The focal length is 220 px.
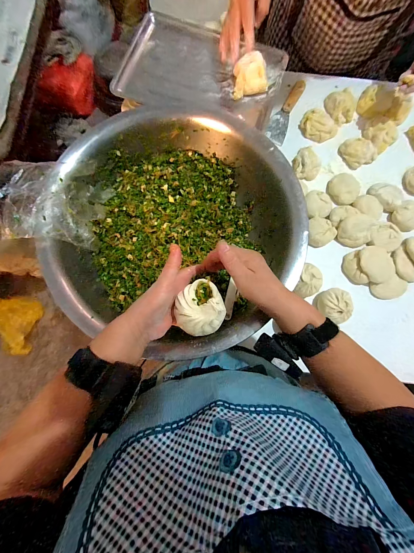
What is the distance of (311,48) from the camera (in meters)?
0.629

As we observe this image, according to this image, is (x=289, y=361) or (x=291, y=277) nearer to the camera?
(x=289, y=361)

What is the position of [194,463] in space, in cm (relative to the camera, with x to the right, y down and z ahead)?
(-1.0, 15.2, 18.2)

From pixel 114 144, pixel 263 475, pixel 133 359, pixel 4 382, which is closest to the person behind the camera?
pixel 263 475

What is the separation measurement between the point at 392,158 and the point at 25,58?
1151 millimetres

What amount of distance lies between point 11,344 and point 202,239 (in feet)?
4.004

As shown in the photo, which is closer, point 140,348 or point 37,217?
point 140,348

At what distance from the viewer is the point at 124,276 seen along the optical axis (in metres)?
0.435

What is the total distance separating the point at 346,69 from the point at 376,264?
0.594 meters

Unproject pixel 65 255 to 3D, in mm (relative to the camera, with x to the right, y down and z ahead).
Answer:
(-258, -37, 407)

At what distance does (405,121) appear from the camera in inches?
23.91

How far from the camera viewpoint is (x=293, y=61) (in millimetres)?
683

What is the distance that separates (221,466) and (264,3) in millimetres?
702

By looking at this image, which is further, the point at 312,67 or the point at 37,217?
the point at 312,67

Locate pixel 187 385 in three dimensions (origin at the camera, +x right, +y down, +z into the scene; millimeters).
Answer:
(-23, 132, 271)

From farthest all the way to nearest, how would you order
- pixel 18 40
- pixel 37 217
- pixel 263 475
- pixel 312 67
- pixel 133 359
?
pixel 18 40, pixel 312 67, pixel 37 217, pixel 133 359, pixel 263 475

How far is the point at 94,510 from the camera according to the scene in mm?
164

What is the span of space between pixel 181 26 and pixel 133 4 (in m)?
1.276

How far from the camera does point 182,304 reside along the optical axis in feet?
1.023

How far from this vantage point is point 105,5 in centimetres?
128.5

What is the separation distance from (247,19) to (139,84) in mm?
231

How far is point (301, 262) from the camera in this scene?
38.7 cm

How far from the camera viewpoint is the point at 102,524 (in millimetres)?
155
